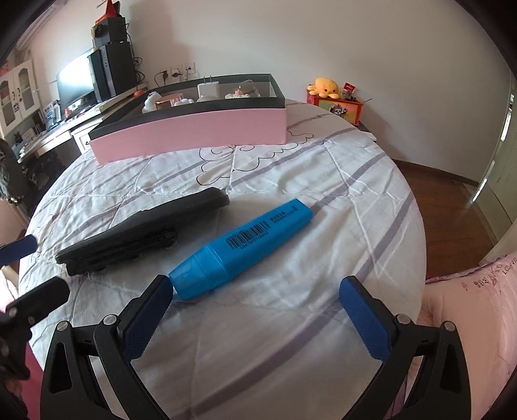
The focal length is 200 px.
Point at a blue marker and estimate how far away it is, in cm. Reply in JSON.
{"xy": [223, 258], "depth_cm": 10.7}
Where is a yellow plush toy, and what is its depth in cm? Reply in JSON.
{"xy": [323, 88], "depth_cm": 91.2}
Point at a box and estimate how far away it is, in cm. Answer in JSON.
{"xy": [349, 110], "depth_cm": 97.6}
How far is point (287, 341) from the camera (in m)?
0.088
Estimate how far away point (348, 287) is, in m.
0.094
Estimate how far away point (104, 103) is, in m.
0.691
